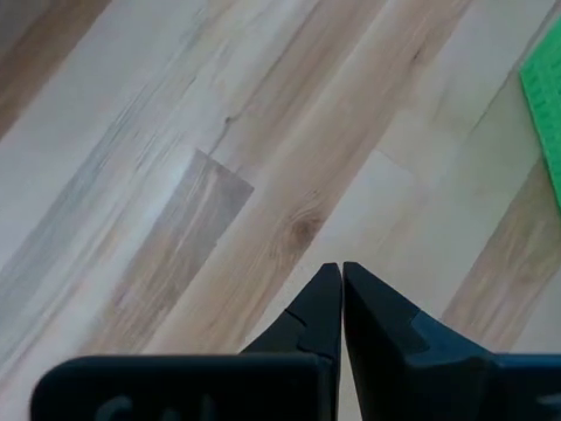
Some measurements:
Prompt: the depth at the spot at (102, 232)?
Response: Approximately 0.215 meters.

Prompt: I'd like the distance from the camera to the spot at (101, 126).
Response: That's 0.220 meters.

Prompt: what is distance of the spot at (423, 256) to the camera
Response: Roughly 0.216 meters.

